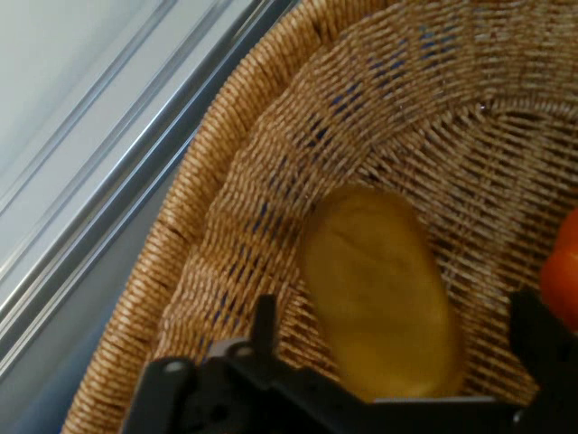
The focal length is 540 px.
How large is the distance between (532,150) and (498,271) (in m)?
0.06

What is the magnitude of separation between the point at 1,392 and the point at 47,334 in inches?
1.63

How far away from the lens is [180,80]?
0.32m

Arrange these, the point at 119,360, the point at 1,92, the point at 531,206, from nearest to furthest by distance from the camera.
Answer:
the point at 119,360, the point at 531,206, the point at 1,92

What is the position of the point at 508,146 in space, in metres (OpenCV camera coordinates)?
(0.106, -0.034, 0.266)

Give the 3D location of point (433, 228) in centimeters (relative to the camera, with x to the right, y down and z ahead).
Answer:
(7.0, 0.6, 26.6)

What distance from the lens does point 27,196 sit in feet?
1.07

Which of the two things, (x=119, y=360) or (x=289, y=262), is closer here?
(x=119, y=360)

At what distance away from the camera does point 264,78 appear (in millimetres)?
235

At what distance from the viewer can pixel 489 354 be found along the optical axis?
0.25 metres

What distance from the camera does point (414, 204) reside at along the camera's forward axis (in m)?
0.27

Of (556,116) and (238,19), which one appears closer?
(556,116)

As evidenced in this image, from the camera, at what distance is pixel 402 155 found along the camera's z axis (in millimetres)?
275

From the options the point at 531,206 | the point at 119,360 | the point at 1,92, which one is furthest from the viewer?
the point at 1,92

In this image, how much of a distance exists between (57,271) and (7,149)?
0.08 meters

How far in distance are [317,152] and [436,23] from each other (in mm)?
79

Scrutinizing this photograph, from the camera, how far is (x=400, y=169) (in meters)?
0.27

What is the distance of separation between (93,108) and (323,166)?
0.509 feet

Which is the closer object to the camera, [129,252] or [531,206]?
[531,206]

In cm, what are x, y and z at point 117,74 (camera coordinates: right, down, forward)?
(-10.5, -8.6, 33.5)

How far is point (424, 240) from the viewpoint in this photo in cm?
26.1

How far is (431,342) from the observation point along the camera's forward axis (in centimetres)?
24.4

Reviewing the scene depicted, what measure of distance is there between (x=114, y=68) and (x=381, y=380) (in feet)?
0.79
